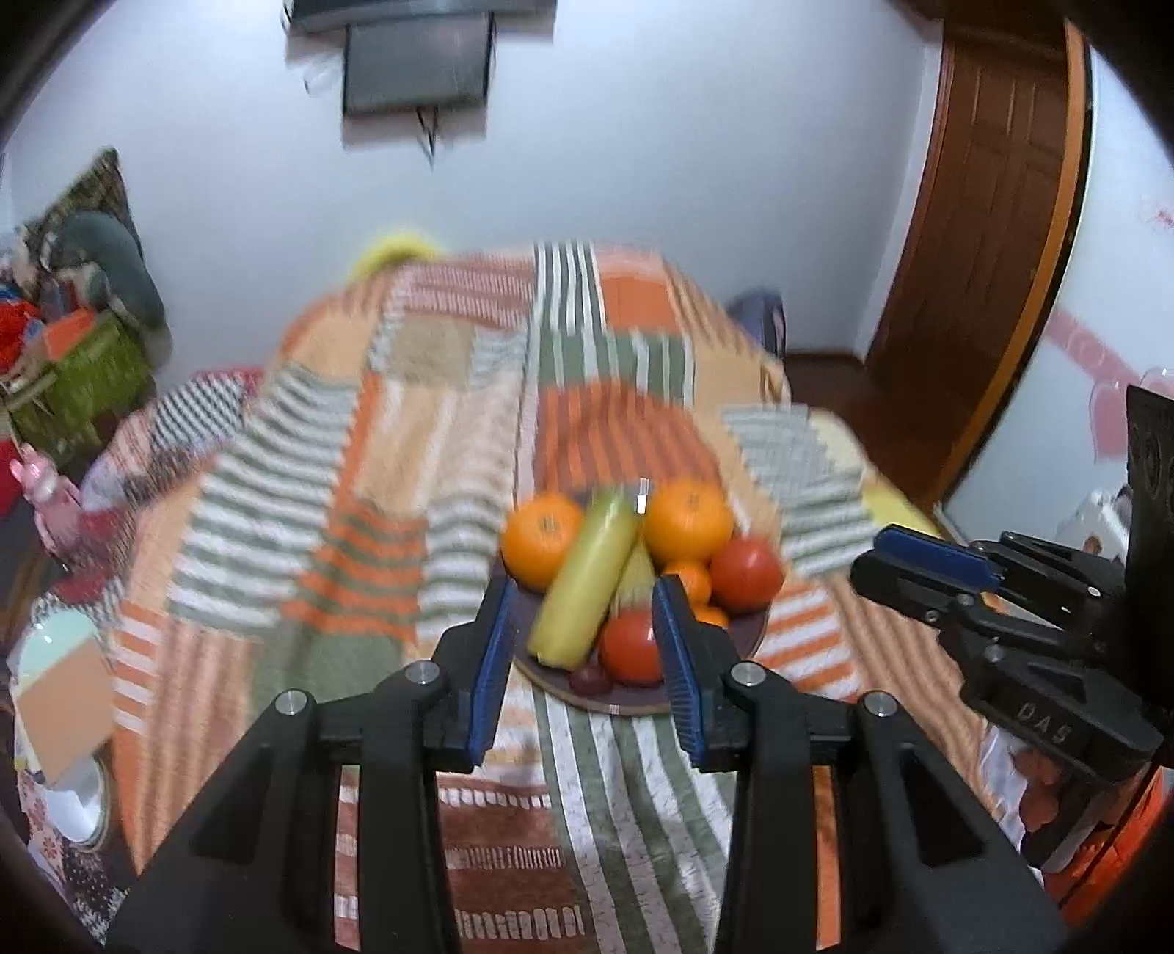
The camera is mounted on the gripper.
how long the long yellow-green stalk at (x=583, y=580) in real life
Report lengths in cm. Return JSON.
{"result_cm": 10.9}

Give me the width of the long yellow-green stalk at (x=583, y=580), please. Report lengths in cm. Return JSON.
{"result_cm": 3.5}

Tell me the distance between the camera and the small dark fruit at (x=588, y=681). Report lengths in cm. Return JSON.
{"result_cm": 23.4}

What's the range from the camera to the dark plate at (x=755, y=632)? Report lengths in cm. Return JSON.
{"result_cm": 26.6}

